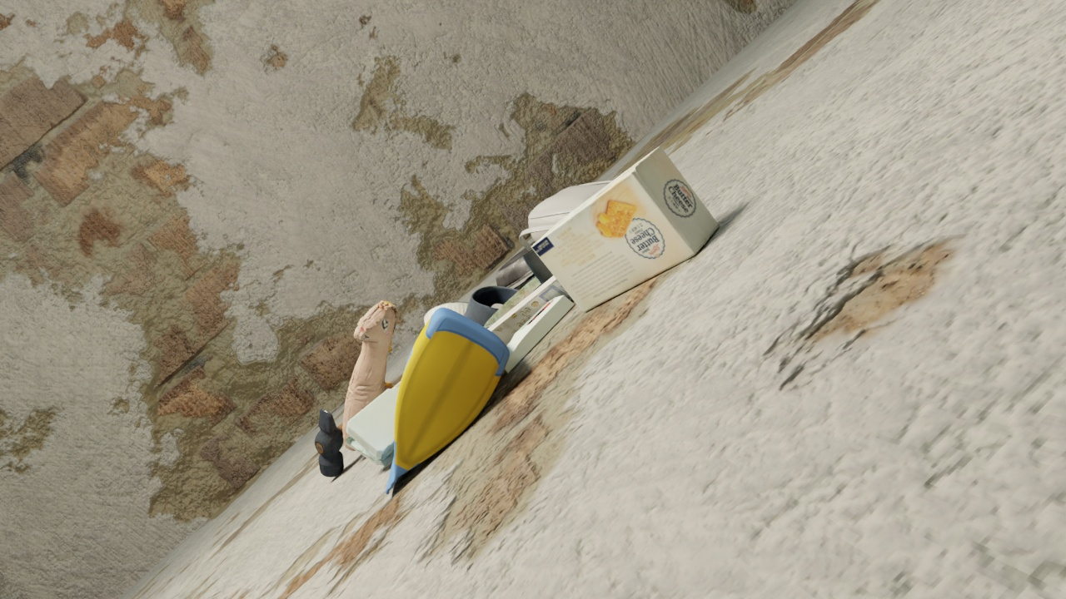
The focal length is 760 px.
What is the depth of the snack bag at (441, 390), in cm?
90.6
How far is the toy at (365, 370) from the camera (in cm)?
123.3
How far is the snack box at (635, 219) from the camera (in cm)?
83.5
